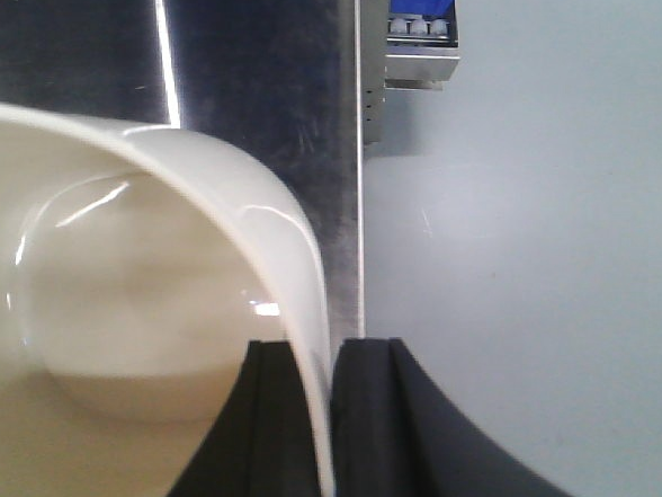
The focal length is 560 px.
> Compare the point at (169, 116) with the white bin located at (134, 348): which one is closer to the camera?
The white bin located at (134, 348).
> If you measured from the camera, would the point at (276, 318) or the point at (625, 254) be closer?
The point at (276, 318).
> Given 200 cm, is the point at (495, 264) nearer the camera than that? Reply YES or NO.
YES.
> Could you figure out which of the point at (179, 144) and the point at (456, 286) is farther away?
The point at (456, 286).
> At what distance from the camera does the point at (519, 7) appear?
116.2 cm.
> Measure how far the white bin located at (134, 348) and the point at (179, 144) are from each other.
9.4 cm.
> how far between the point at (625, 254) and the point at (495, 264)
23.5 cm.
